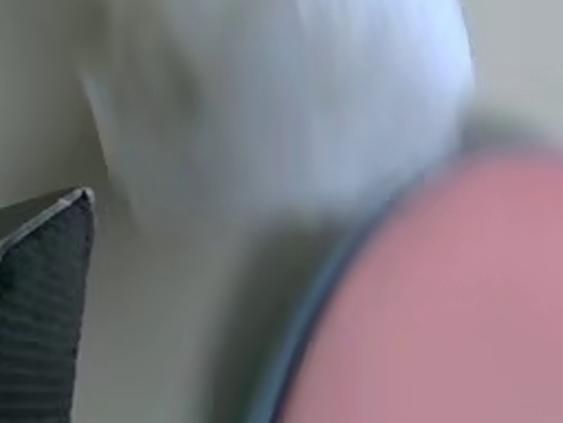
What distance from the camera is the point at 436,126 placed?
0.161m

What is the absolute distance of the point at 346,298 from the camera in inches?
7.20

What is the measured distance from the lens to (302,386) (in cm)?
17.5

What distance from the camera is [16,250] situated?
0.077 metres

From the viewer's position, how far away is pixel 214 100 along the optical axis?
14.3cm

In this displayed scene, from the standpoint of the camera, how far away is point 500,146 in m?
0.242

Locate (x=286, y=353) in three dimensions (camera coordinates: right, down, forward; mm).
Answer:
(1, 29, 179)

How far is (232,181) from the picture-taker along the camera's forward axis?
0.474ft

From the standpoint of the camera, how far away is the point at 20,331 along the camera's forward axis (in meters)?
0.076

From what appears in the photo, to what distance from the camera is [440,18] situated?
0.531 feet
